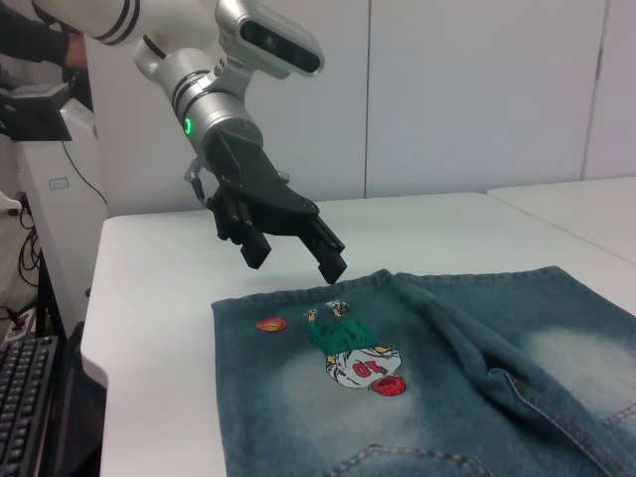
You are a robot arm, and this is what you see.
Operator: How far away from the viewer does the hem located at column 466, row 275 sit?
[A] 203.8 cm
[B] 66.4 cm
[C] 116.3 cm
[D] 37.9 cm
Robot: B
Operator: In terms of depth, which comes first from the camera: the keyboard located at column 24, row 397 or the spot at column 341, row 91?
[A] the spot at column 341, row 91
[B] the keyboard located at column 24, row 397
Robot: B
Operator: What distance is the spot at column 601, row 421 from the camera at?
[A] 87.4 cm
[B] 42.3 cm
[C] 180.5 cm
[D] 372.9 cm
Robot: B
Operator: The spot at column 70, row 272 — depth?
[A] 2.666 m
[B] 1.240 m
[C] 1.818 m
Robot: B
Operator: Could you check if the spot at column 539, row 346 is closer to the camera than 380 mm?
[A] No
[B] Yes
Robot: A
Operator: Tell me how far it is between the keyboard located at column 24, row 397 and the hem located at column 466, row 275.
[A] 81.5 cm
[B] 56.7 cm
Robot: B
